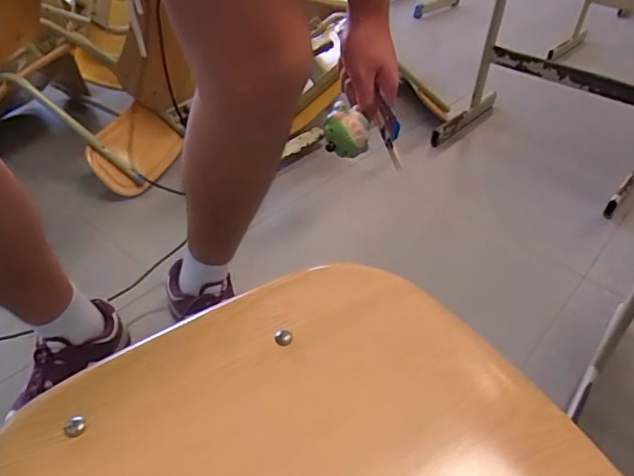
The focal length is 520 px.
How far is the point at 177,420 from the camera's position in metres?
0.342

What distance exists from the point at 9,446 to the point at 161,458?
0.091 m

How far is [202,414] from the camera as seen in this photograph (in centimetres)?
34.6

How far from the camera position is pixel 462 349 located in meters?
0.390

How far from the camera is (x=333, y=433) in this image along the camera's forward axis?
33.2cm

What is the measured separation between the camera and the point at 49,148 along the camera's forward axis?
153.8 cm

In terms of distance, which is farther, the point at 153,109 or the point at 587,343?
the point at 153,109

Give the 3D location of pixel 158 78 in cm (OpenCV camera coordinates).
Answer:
(-42.1, -42.2, 136.2)

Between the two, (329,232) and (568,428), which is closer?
(568,428)

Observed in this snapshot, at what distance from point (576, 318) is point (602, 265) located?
16.3 cm

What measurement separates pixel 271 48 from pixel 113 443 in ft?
1.227

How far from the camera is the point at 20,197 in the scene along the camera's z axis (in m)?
0.605

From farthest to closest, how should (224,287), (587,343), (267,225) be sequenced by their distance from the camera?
(267,225) > (587,343) > (224,287)

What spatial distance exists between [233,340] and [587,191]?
51.20 inches

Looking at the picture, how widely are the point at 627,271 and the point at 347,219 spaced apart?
2.171ft

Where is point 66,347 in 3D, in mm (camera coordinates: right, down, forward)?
(-366, 160, 745)

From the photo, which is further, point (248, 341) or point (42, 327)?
point (42, 327)

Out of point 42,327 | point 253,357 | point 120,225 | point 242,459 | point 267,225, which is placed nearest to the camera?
point 242,459

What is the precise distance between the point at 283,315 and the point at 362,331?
0.208 feet

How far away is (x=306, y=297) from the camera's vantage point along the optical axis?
425mm

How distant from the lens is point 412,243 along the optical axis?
139.2 cm

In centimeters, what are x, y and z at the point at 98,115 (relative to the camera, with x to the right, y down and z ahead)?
(-69.9, -39.2, 163.6)

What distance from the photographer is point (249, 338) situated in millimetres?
391
